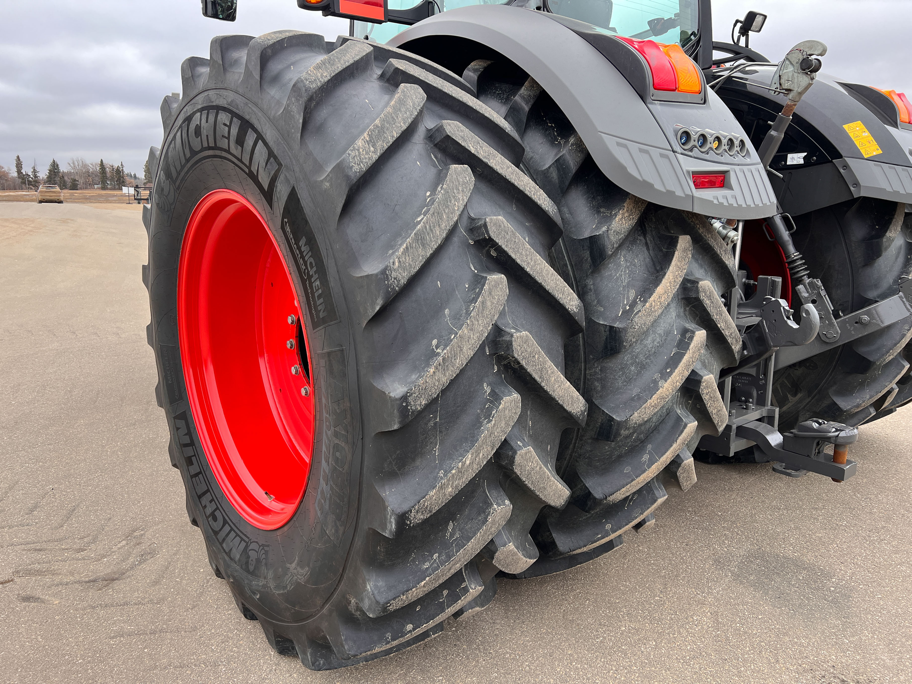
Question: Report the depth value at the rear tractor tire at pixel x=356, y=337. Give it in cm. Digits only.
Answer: 210.7

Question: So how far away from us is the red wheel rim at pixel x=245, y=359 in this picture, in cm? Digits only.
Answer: 351.6

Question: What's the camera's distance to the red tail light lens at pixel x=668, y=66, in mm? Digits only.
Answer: 2384

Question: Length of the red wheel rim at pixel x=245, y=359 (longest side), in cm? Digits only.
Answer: 143.1

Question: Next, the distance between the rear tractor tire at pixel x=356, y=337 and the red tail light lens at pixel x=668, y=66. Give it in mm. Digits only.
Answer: 1213

